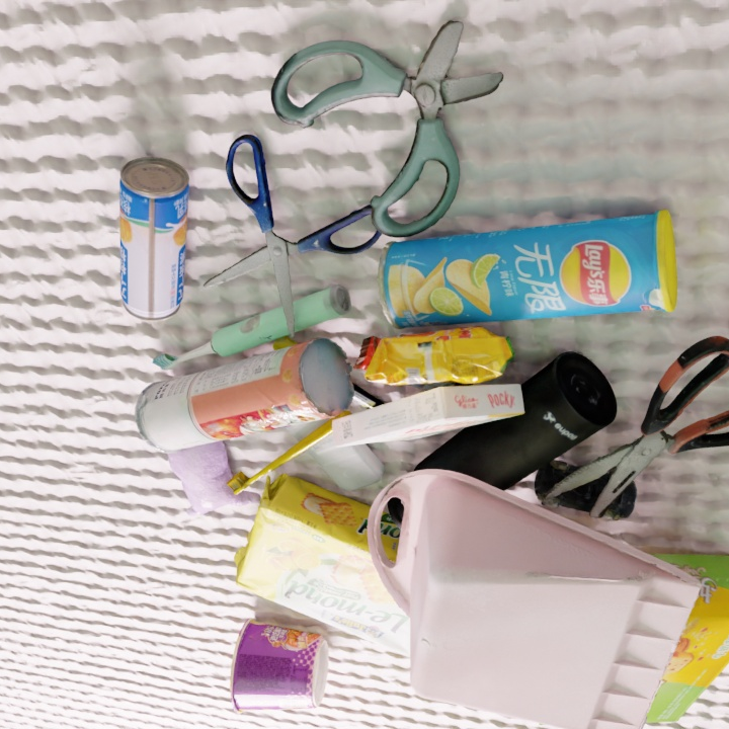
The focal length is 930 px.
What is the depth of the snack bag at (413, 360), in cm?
80.4
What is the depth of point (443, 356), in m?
0.697
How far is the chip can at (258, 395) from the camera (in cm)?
83.4
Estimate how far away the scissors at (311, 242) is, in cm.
74.2
